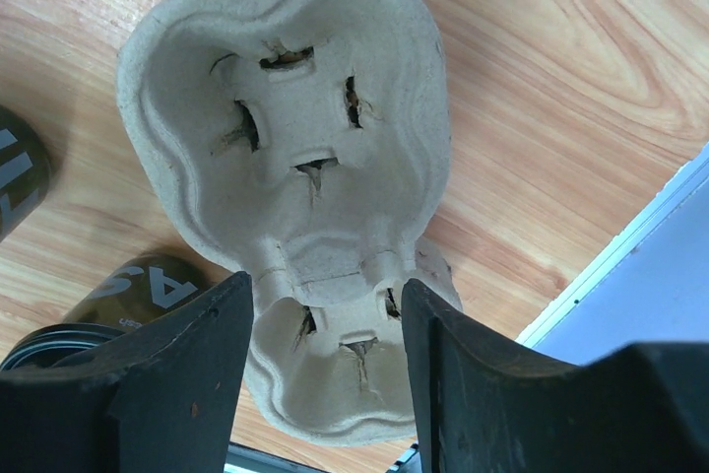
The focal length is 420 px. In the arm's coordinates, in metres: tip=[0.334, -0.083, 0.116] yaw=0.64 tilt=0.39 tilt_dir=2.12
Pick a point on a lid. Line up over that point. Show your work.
Lid: at (58, 340)
Going straight down, the gripper lands at: (325, 258)
Offset right in the picture: about -0.111 m
Offset up in the picture: about -0.033 m
Picture right, in the arm's axes = (cos(yaw), sin(yaw)) = (cos(0.64), sin(0.64)) = (0.802, 0.597)
Picture up, in the arm's axes = (-sin(yaw), cos(yaw)) = (-0.597, 0.802)
Move = offset right * picture right + offset up * picture up = -0.111 * (0.802, 0.597) + (-0.033) * (-0.597, 0.802) = (-0.069, -0.093) m
New position = tip + move = (0.334, -0.083) + (-0.069, -0.093) = (0.265, -0.176) m
Distance to move = sqrt((-0.069)^2 + (-0.093)^2) = 0.116 m
Already lined up (within 0.02 m)? 0.116 >= 0.02, so no
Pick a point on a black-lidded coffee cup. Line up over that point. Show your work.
Black-lidded coffee cup: at (157, 283)
Going straight down, the gripper lands at: (325, 258)
Offset right in the picture: about -0.091 m
Offset up in the picture: about -0.042 m
Picture right, in the arm's axes = (cos(yaw), sin(yaw)) = (cos(0.64), sin(0.64)) = (0.802, 0.597)
Picture up, in the arm's axes = (-sin(yaw), cos(yaw)) = (-0.597, 0.802)
Move = offset right * picture right + offset up * picture up = -0.091 * (0.802, 0.597) + (-0.042) * (-0.597, 0.802) = (-0.048, -0.088) m
New position = tip + move = (0.334, -0.083) + (-0.048, -0.088) = (0.286, -0.171) m
Distance to move = sqrt((-0.048)^2 + (-0.088)^2) = 0.100 m
Already lined up (within 0.02 m)? 0.100 >= 0.02, so no
